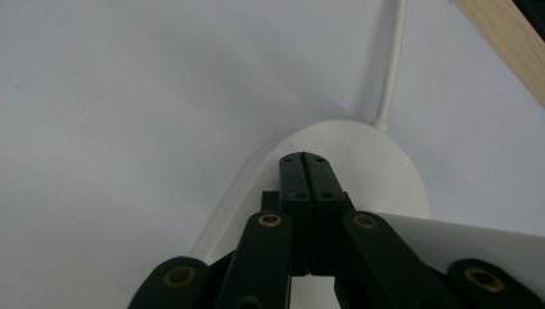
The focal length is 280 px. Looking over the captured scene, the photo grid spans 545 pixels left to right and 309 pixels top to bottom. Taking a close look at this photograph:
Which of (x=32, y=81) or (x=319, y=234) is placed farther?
(x=32, y=81)

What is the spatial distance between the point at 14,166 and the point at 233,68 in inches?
3.97

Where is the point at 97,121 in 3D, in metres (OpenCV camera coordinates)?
(-0.076, -0.014, 0.120)

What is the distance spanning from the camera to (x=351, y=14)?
0.572 ft

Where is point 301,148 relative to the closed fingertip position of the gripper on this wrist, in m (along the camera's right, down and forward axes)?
(0.004, -0.009, 0.009)

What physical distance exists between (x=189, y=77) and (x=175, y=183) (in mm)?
51

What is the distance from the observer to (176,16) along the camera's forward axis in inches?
5.37

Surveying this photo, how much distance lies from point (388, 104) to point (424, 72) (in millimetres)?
52

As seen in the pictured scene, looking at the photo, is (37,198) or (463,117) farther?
(463,117)

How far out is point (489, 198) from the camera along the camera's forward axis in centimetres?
20.1

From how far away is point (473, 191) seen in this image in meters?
0.197

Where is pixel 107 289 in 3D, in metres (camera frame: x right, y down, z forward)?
(-0.069, 0.056, 0.116)

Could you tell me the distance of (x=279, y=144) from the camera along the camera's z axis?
4.65 inches

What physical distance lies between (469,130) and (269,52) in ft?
0.515

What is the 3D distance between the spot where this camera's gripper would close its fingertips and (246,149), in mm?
38

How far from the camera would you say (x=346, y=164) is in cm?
12.8

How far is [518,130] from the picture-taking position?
21.9 centimetres

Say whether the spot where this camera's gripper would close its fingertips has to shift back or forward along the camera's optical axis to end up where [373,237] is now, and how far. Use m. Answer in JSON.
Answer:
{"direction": "back", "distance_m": 0.050}

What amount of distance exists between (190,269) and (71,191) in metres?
0.088

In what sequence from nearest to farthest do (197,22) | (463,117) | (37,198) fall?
1. (37,198)
2. (197,22)
3. (463,117)

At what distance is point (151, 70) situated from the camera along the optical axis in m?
0.130

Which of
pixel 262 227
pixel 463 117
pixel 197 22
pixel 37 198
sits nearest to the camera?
pixel 262 227

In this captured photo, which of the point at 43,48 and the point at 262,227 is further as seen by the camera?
the point at 43,48

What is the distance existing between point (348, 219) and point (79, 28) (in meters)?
0.136

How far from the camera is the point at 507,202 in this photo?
0.681 ft

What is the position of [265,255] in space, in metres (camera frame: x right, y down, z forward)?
(-0.001, 0.021, 0.058)

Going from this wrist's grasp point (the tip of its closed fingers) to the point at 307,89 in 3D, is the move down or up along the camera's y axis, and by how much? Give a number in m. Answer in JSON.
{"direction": "up", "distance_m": 0.043}
